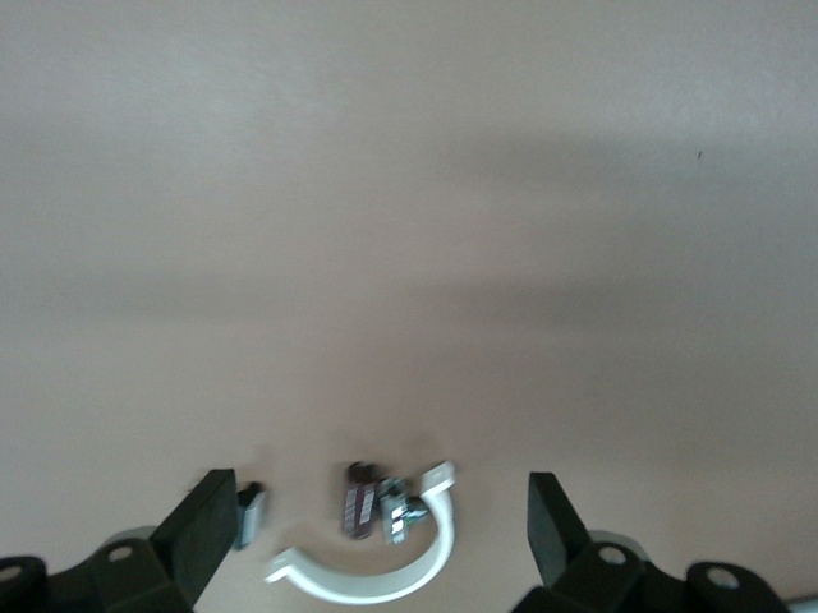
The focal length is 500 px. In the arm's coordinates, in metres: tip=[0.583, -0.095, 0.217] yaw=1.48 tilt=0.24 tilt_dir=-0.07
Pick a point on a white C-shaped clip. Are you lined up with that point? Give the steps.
White C-shaped clip: at (385, 581)
Where the gripper would land: (396, 300)
Gap right in the picture ≈ -0.021 m
Gap up in the picture ≈ -0.280 m
Picture right, in the arm's axes = (cos(yaw), sin(yaw)) = (cos(1.48), sin(1.48)) = (0.091, 0.996)
Picture up, in the arm's axes = (-sin(yaw), cos(yaw)) = (-0.996, 0.091)
Move = gap right × picture right + gap up × picture up = -0.021 × (0.091, 0.996) + (-0.280) × (-0.996, 0.091) = (0.277, -0.046) m
New position = tip + move = (0.583, -0.095) + (0.277, -0.046) = (0.860, -0.141) m
Length of the move = √(0.277² + (-0.046)²) = 0.281 m
Lined up (within 0.02 m)? 0.281 ≥ 0.02, so no
